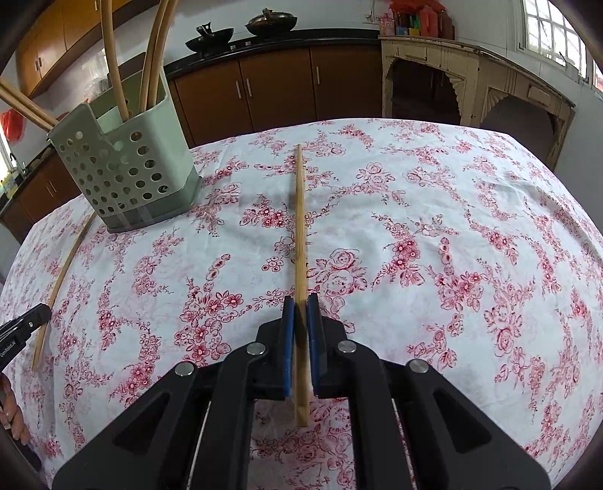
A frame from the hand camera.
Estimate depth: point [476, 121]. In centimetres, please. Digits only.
49.4
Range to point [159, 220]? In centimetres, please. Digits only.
20.0
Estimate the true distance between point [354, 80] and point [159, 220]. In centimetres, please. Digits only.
133.2
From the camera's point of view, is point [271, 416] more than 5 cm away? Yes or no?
yes
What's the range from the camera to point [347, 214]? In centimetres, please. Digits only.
17.8
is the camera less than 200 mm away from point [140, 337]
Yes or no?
yes
